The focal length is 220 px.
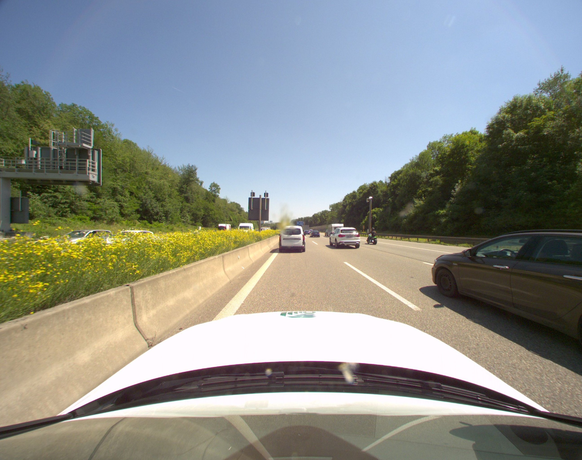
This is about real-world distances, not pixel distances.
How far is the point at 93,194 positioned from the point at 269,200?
34239 mm

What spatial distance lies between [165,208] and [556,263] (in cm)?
6212

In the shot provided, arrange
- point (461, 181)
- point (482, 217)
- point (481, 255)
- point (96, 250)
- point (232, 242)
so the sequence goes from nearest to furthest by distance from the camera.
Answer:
1. point (96, 250)
2. point (481, 255)
3. point (232, 242)
4. point (482, 217)
5. point (461, 181)

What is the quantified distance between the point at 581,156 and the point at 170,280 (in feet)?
94.6

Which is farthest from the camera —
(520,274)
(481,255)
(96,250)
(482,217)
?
(482,217)

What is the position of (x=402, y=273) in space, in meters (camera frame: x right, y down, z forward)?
(3.61, 1.49, 7.31)

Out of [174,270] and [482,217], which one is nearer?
[174,270]

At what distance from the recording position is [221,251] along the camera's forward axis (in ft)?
21.9

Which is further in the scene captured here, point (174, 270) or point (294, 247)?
point (294, 247)

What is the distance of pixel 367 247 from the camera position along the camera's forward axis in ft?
59.1

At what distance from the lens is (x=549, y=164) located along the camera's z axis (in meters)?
19.7

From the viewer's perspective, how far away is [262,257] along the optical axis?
1207 centimetres

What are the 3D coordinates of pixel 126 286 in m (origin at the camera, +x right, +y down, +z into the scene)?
(-2.13, 0.73, 2.76)

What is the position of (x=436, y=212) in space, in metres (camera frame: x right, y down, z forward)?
(21.18, -2.38, 32.62)

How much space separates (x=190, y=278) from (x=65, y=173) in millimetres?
24289

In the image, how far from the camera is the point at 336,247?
58.5 ft

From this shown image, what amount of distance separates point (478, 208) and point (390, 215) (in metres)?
30.9

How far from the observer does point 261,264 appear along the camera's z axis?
9.76 meters

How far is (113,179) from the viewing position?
141 feet

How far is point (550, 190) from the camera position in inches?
761

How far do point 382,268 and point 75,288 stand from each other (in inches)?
322

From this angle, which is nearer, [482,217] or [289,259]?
[289,259]

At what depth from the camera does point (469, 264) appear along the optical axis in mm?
4168
